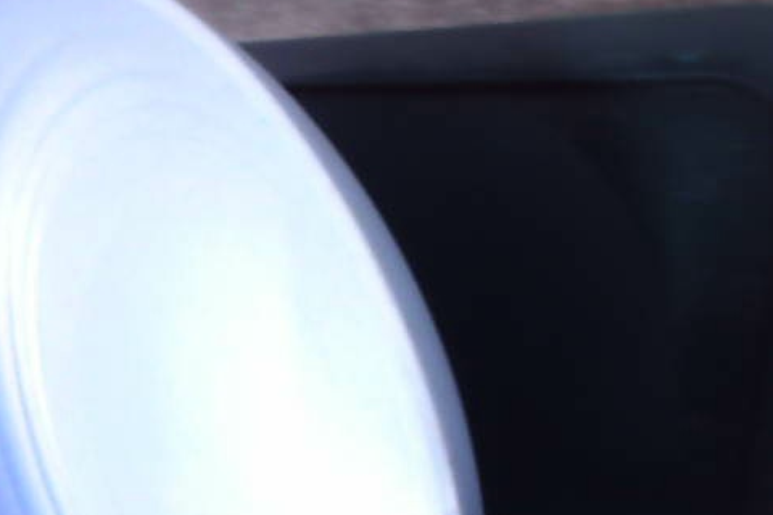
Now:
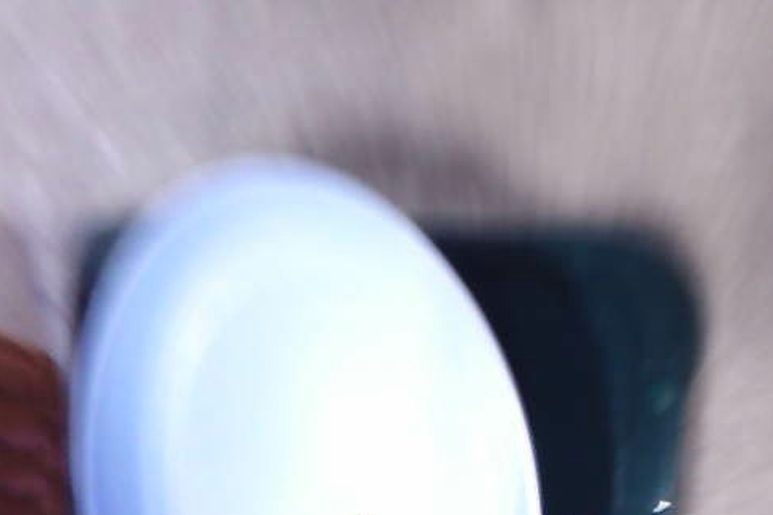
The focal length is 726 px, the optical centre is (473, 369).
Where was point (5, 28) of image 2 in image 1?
out of view
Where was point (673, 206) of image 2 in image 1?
out of view
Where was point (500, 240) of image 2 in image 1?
[538, 53]
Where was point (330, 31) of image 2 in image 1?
out of view
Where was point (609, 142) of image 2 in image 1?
out of view
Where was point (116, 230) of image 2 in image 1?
hidden
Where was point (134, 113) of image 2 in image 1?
out of view
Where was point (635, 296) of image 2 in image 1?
out of view
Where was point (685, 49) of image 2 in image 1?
out of view
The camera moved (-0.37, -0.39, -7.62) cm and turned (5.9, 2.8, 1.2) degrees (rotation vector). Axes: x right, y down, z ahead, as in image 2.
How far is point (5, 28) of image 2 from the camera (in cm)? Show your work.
In image 1: out of view, so can't triangulate
Estimated depth ≈ 32.9 cm
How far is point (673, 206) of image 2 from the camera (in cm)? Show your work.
In image 1: out of view, so can't triangulate
Estimated depth ≈ 17.9 cm
